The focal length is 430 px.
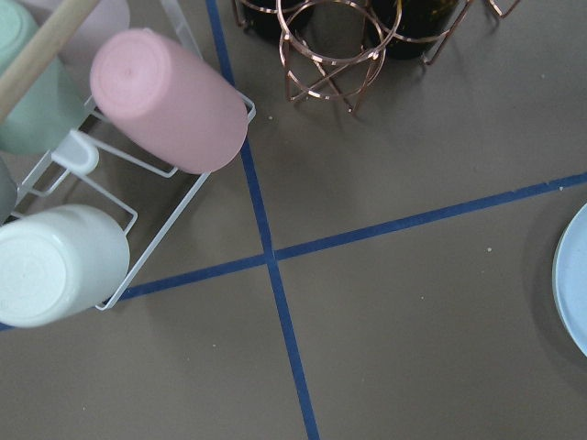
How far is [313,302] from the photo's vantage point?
38.3 cm

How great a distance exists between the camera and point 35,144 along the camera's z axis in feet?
0.986

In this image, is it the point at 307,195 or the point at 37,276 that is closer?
the point at 37,276

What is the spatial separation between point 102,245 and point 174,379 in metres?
0.164

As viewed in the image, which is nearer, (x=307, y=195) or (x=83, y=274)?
(x=83, y=274)

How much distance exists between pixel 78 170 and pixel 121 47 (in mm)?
74

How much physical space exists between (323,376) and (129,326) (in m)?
0.178

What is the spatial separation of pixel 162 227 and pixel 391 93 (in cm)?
24.6

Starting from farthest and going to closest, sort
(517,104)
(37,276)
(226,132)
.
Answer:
(517,104), (226,132), (37,276)

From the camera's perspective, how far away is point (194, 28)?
16.14 inches

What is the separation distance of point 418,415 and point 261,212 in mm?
227

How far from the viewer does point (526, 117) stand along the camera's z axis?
40.2 centimetres

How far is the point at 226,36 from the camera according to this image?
410 millimetres

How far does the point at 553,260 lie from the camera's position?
38.3cm

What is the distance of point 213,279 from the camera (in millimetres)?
385

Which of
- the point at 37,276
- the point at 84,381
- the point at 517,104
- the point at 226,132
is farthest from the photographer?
the point at 517,104

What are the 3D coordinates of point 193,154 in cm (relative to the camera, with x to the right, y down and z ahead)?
(-7.0, -4.7, 29.7)

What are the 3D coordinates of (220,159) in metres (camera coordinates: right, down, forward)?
(-0.056, -0.048, 0.324)

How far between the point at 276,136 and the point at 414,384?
0.840 ft

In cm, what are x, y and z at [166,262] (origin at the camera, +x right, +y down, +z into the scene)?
(-11.5, 3.6, 38.7)

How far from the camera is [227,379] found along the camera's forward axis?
1.234 feet

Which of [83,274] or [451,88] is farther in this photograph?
[451,88]

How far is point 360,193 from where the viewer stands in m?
0.394
